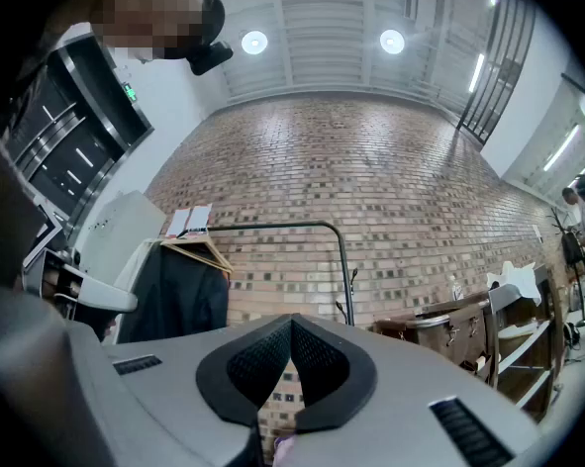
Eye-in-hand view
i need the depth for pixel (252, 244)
1023 millimetres
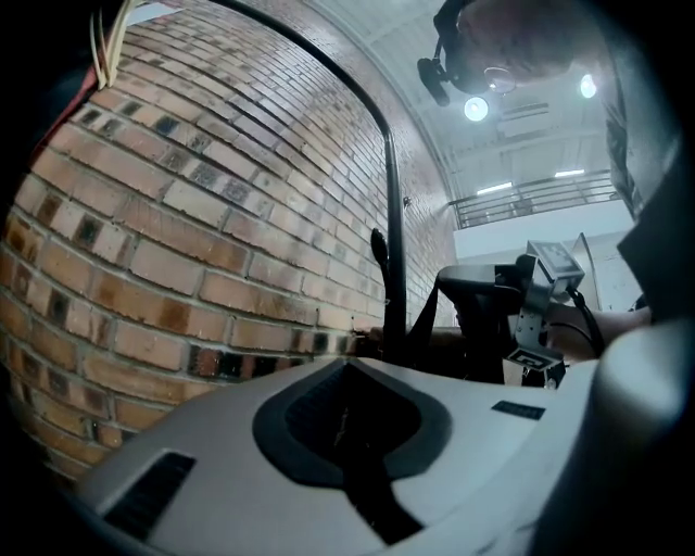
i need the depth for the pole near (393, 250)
213 millimetres
